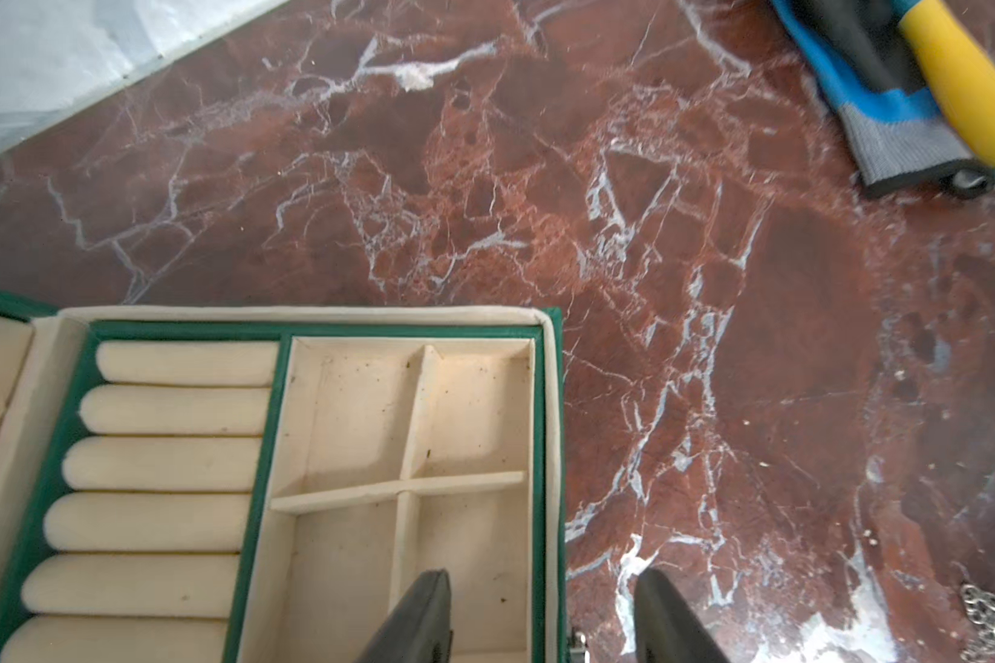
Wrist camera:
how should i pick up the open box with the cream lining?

hold it by its firm outer sides and keep it level so it doesn't tip or snap shut.

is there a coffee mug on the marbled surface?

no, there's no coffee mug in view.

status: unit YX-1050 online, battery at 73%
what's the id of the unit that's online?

the unit that's online is YX-1050.

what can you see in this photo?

there's an open green and cream jewelry box, a blue, grey and black fabric item, something with a yellow handle-like part, a bit of silvery chain and a whitish thing in the corner, all on a reddish marbled surface.

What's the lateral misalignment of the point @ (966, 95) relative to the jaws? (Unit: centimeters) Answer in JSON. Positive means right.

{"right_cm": 23.3}

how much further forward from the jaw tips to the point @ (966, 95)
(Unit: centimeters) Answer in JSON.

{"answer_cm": 19.7}

